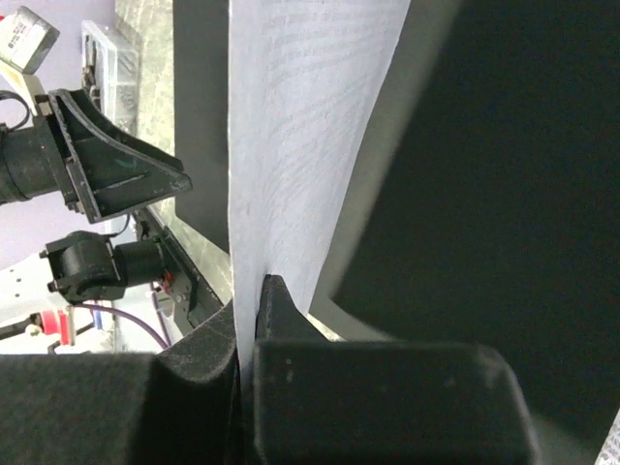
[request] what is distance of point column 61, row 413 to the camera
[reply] ~30 mm
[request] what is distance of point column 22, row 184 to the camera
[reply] ~324 mm
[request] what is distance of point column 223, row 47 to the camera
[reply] ~401 mm
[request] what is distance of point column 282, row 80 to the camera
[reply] ~108 mm
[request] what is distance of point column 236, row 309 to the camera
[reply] ~95 mm
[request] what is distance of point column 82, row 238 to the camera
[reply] ~520 mm
